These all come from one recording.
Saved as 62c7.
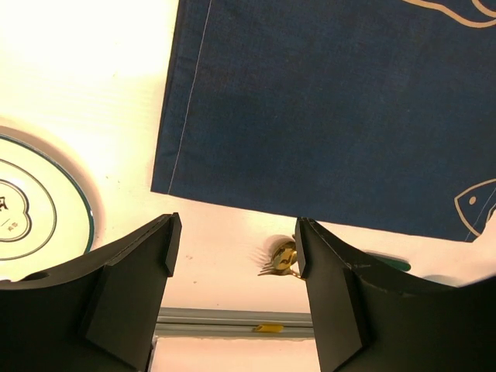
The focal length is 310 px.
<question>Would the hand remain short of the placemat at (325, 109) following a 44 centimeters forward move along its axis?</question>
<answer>no</answer>
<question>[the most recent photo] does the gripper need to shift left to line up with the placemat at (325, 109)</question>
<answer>no</answer>
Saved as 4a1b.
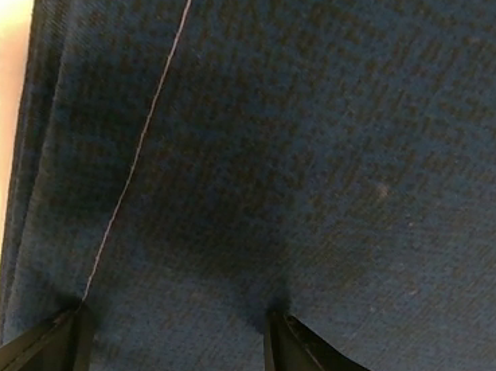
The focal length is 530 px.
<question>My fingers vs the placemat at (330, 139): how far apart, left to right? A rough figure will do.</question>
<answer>3 centimeters right</answer>
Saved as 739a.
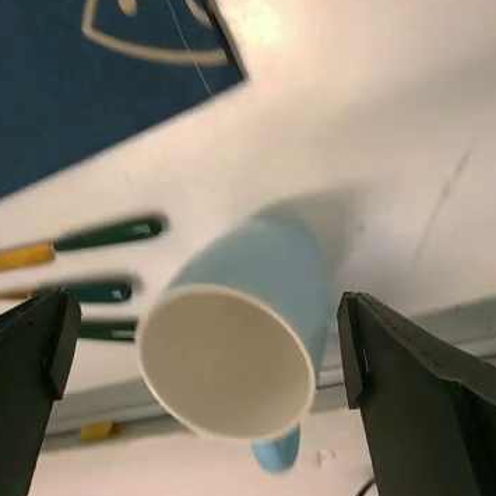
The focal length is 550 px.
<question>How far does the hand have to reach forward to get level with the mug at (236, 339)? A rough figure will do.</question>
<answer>about 6 centimeters</answer>
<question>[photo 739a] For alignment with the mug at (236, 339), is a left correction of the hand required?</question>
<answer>no</answer>
